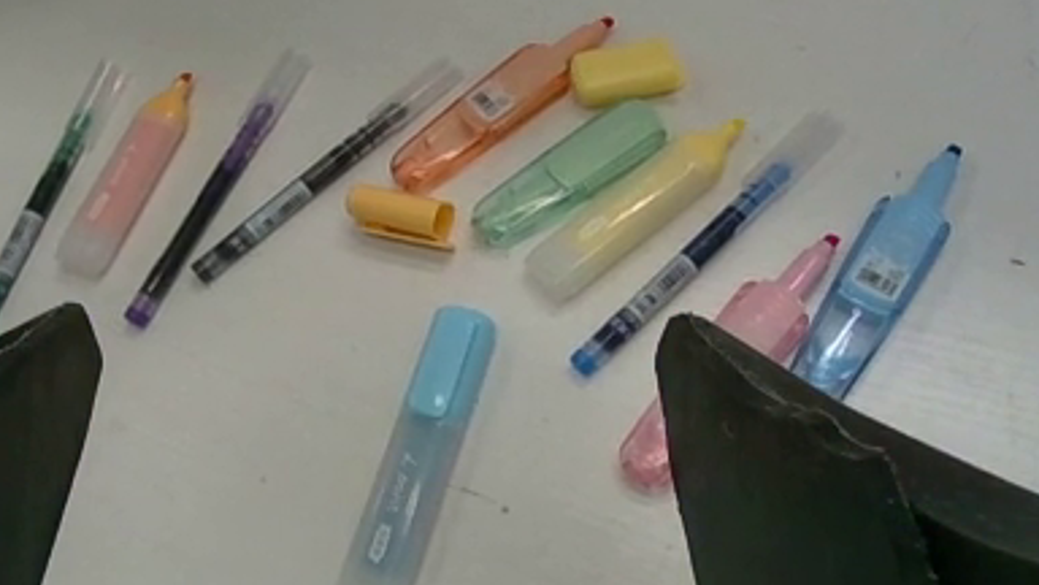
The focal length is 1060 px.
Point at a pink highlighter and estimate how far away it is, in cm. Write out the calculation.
Location: (128, 180)
Edge pixels: (73, 274), (187, 74)
Size in pixels = √((187 − 73)² + (274 − 74)²) = 230 px
True size ≈ 10.4 cm
Depth = focal length × true size ÷ size in pixels = 1060 × 10.4 ÷ 230 = 47.9 cm
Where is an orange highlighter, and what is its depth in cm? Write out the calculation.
Location: (531, 79)
Edge pixels: (397, 177), (613, 19)
Size in pixels = √((613 − 397)² + (177 − 19)²) = 268 px
True size ≈ 11.6 cm
Depth = focal length × true size ÷ size in pixels = 1060 × 11.6 ÷ 268 = 45.9 cm
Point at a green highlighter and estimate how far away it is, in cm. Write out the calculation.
Location: (626, 134)
Edge pixels: (480, 236), (655, 114)
Size in pixels = √((655 − 480)² + (236 − 114)²) = 213 px
True size ≈ 8.5 cm
Depth = focal length × true size ÷ size in pixels = 1060 × 8.5 ÷ 213 = 42.3 cm
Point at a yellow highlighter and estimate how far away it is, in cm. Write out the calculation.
Location: (680, 174)
Edge pixels: (538, 285), (743, 125)
Size in pixels = √((743 − 538)² + (285 − 125)²) = 260 px
True size ≈ 10.4 cm
Depth = focal length × true size ÷ size in pixels = 1060 × 10.4 ÷ 260 = 42.4 cm
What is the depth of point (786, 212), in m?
0.401
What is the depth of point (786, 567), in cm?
10.1
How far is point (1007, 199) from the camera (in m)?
0.385
